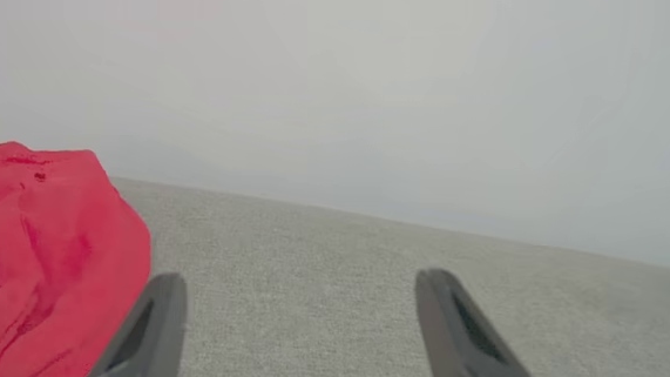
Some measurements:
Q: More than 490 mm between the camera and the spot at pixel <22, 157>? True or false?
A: False
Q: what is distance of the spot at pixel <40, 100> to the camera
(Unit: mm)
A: 580 mm
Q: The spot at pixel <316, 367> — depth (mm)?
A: 299 mm
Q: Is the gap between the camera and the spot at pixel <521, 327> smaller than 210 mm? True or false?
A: False
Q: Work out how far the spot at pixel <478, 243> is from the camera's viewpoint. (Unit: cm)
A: 47.2 cm
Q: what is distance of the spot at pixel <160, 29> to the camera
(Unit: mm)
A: 558 mm
